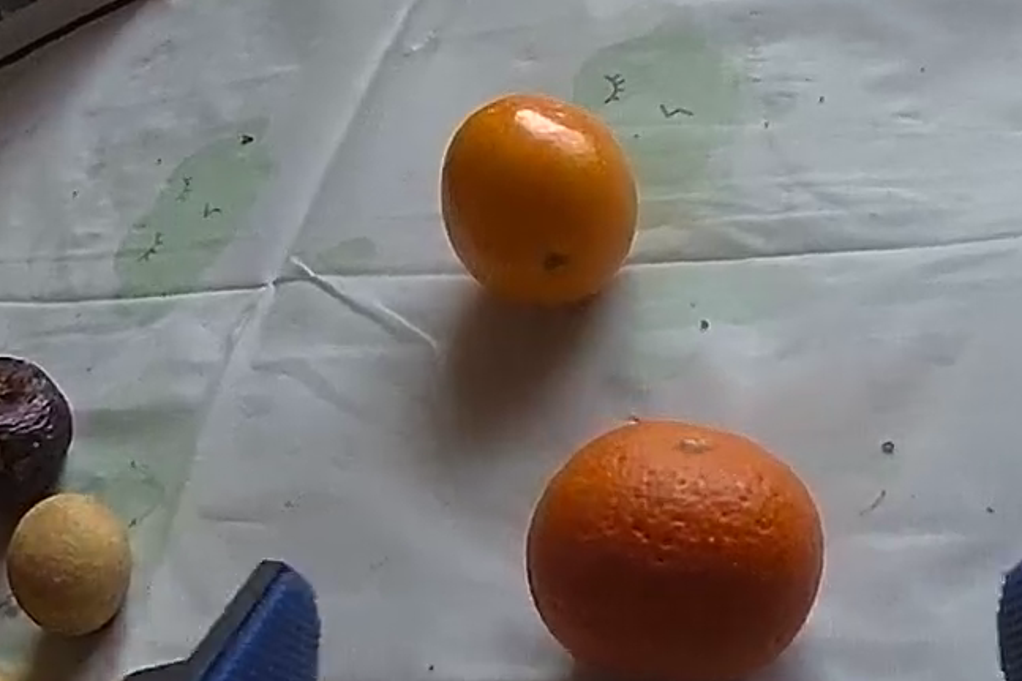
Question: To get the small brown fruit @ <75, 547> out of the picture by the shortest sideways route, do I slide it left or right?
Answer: Left

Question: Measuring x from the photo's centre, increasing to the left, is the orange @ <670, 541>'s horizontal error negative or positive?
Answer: Negative

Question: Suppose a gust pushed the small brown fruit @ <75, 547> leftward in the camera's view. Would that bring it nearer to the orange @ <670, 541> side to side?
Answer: No

